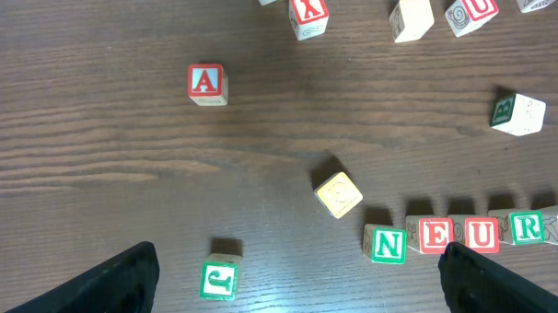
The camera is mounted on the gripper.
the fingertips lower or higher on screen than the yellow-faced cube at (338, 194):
Lower.
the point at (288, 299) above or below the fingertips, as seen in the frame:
Below.
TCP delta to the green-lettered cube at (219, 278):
6 cm to the left / 13 cm down / 11 cm forward.
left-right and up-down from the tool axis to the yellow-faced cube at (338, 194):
4 cm to the right / 7 cm down.
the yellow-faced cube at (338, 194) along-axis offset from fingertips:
15 cm.
